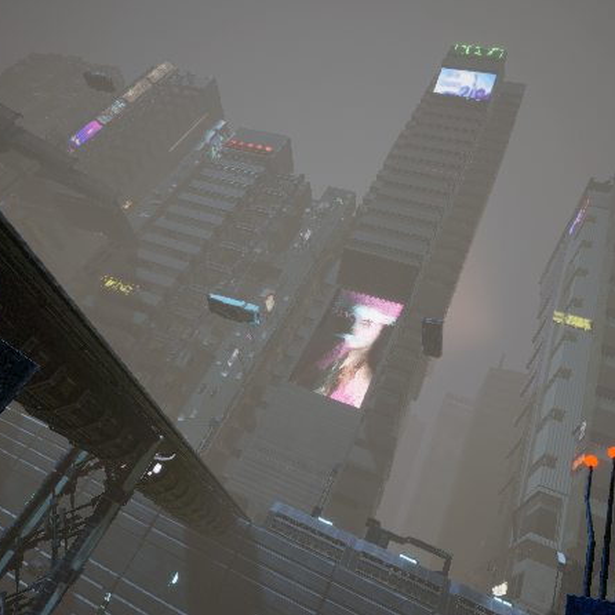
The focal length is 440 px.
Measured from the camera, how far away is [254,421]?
47.1 m

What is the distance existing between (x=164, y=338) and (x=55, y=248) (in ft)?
93.8

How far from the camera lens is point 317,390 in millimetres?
66654

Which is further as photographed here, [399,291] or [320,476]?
[399,291]

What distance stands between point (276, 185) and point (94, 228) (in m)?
27.1

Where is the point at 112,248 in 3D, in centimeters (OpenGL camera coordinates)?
(-2699, 783, -6225)

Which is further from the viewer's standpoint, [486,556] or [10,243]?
[486,556]

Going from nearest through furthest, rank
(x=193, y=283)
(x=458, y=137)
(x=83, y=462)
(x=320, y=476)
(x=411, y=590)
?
(x=83, y=462), (x=411, y=590), (x=320, y=476), (x=193, y=283), (x=458, y=137)

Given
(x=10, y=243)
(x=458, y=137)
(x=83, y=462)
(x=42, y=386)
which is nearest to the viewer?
(x=10, y=243)

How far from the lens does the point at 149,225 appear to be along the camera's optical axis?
66138 millimetres

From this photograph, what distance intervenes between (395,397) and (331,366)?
22.2m

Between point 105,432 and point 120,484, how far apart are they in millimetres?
2997

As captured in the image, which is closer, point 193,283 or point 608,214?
point 193,283

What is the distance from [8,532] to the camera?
15291 millimetres

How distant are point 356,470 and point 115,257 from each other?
43036 millimetres

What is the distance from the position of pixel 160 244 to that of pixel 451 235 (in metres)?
39.8

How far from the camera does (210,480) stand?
863 inches

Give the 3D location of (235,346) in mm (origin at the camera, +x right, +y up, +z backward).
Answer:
(-8567, -4808, -51924)

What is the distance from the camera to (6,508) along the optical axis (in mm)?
29649

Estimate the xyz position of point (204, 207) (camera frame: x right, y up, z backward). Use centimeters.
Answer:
(-1458, 1387, -6436)

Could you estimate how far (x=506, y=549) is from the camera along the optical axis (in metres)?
47.2

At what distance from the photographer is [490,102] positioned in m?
72.7

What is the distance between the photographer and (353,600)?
24.0m
